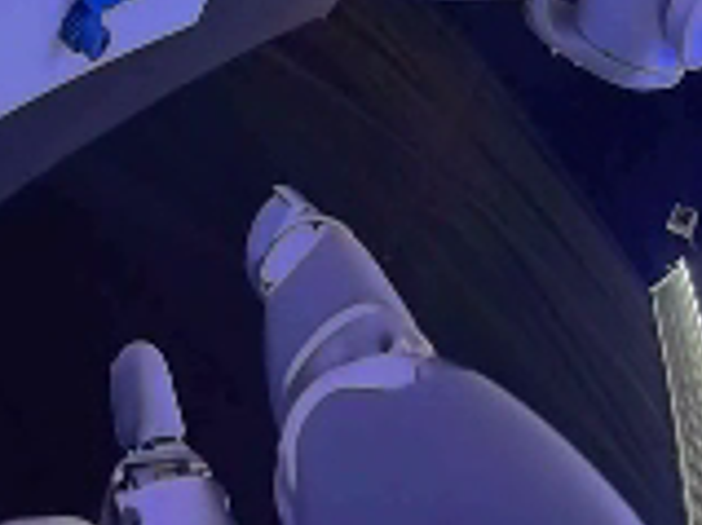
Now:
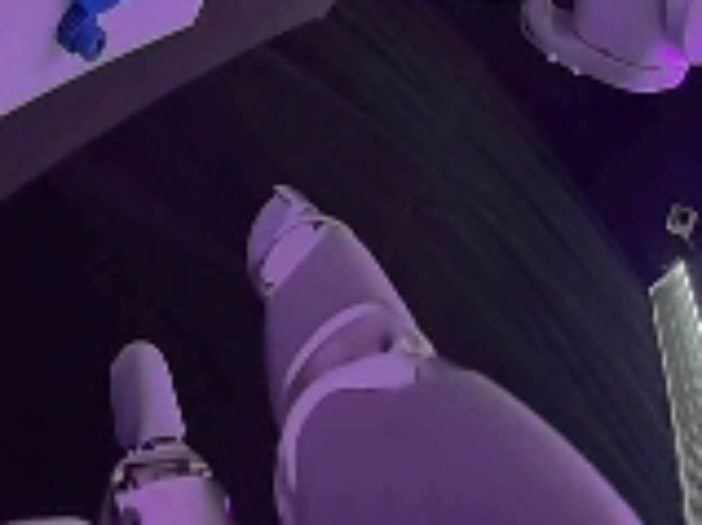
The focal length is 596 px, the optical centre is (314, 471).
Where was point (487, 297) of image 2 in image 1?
[489, 297]
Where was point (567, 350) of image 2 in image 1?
[569, 350]
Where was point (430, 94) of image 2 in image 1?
[432, 94]
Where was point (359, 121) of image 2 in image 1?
[361, 120]
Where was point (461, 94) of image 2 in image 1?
[463, 94]
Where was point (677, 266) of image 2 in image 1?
[679, 266]
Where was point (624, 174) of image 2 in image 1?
[626, 174]
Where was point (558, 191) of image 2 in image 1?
[560, 191]
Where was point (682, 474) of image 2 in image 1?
[682, 465]
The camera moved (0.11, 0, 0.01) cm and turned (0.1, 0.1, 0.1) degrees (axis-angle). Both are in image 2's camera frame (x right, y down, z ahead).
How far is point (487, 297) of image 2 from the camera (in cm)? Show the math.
Match in image 1: (489, 297)
Lens distortion: too large to triangulate
Estimated depth ≈ 143.5 cm
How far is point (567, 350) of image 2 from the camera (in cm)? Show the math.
Match in image 1: (569, 350)
Lens distortion: too large to triangulate
Estimated depth ≈ 159.4 cm
